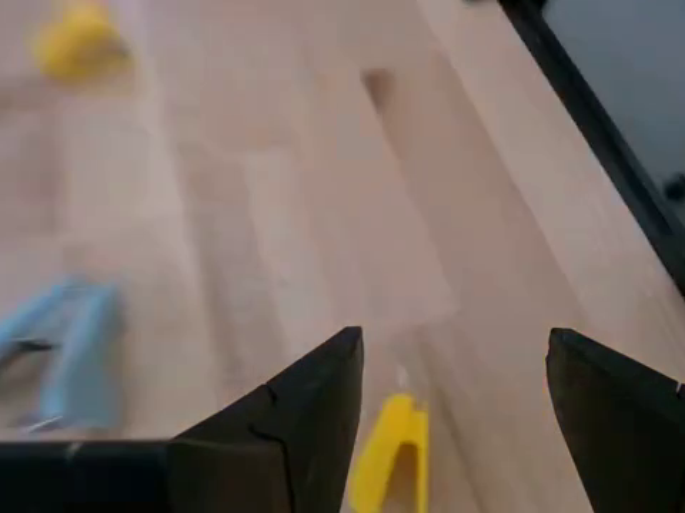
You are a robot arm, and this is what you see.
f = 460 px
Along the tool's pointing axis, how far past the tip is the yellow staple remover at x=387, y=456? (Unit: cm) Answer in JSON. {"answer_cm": 2.3}
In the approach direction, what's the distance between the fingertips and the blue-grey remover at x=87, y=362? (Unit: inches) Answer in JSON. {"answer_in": 1.3}
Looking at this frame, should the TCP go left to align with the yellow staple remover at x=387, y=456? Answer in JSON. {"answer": true}
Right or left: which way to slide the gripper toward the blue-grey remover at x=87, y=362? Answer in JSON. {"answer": "left"}
